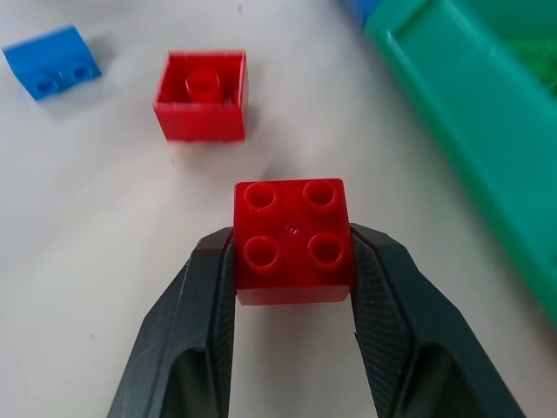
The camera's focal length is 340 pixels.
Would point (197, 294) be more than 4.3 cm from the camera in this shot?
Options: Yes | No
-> Yes
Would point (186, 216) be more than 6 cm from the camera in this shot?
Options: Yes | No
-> Yes
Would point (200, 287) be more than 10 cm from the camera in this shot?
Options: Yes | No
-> No
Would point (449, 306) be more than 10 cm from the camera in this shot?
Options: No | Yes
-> No
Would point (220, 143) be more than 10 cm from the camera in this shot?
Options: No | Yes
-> Yes
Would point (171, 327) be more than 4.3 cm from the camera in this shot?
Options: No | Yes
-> Yes
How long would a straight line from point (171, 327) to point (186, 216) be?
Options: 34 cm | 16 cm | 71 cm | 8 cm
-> 8 cm
